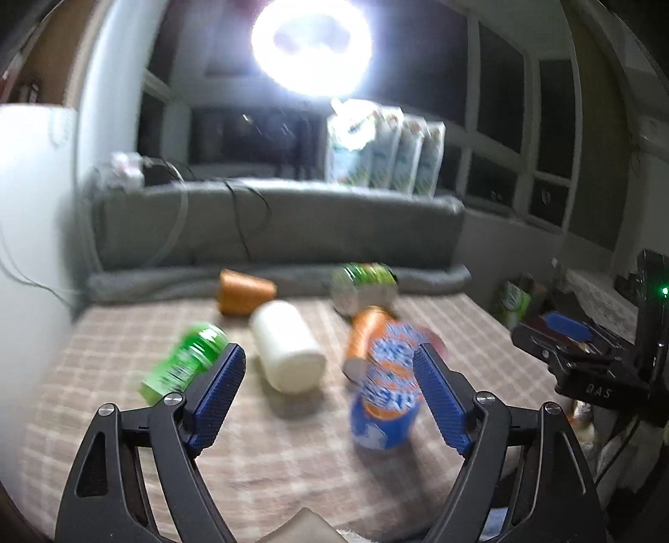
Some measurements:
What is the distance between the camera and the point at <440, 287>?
Approximately 21.0 in
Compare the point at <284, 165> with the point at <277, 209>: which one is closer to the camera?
The point at <277, 209>
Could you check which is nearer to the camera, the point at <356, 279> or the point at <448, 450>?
The point at <448, 450>
